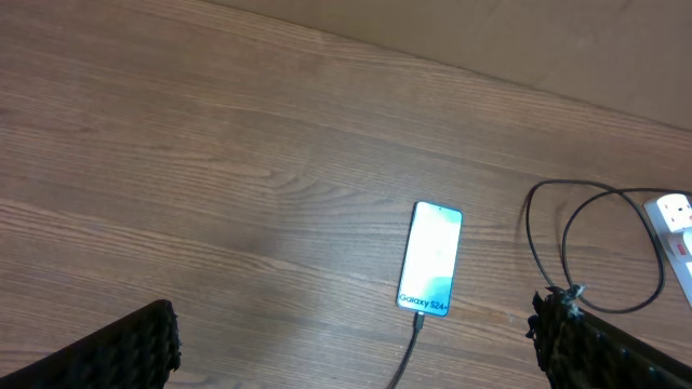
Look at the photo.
Relative to the end effector, the phone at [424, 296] falls on the right.
Ignoring sideways offset, the phone is ahead of the fingertips along the gripper's axis by 31.4 centimetres.
